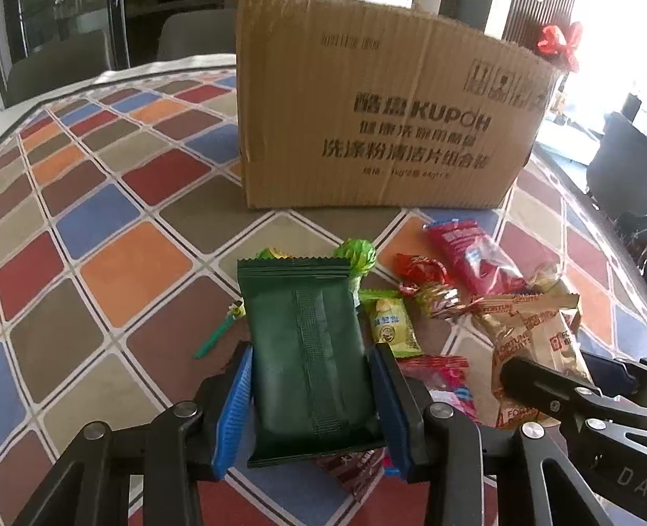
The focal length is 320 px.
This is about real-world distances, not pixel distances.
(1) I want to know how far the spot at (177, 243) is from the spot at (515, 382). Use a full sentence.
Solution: The vector from the spot at (177, 243) to the spot at (515, 382) has a length of 21.6cm.
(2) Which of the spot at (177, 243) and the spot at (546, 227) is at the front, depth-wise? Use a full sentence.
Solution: Out of the spot at (177, 243) and the spot at (546, 227), closest to the camera is the spot at (177, 243).
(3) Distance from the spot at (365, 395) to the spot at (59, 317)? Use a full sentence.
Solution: Measured in 3D, the distance from the spot at (59, 317) to the spot at (365, 395) is 19.1cm.
